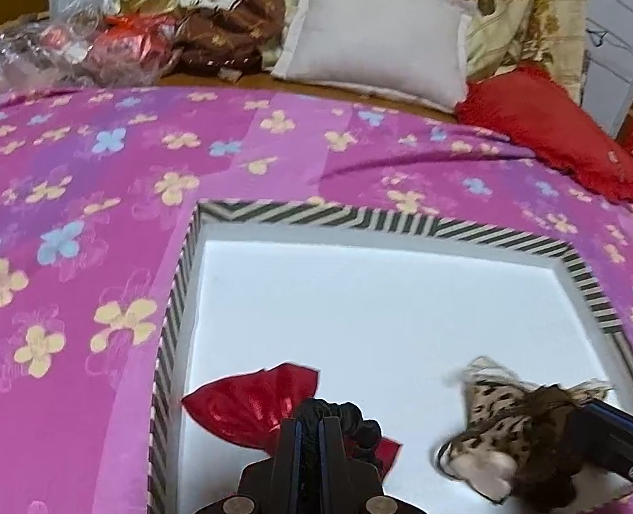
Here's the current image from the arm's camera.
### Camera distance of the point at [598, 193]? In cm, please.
roughly 54.0 centimetres

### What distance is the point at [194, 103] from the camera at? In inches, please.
roughly 19.8 inches

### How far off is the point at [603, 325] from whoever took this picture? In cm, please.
roughly 26.1 centimetres

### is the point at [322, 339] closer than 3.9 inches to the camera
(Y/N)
N

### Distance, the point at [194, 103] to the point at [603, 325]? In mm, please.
roughly 542 millimetres

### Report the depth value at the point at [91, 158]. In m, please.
roughly 0.366 metres

